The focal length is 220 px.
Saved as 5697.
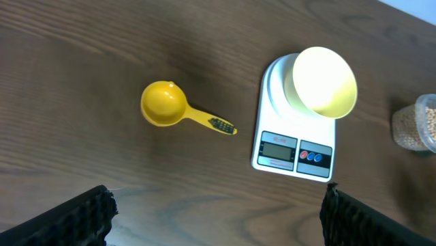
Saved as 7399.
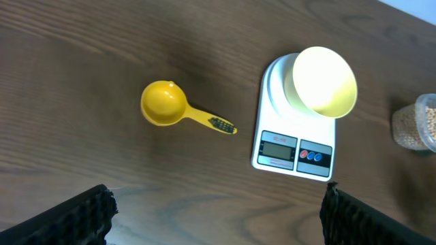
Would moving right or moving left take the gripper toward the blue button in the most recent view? right
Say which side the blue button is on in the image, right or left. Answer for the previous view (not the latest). right
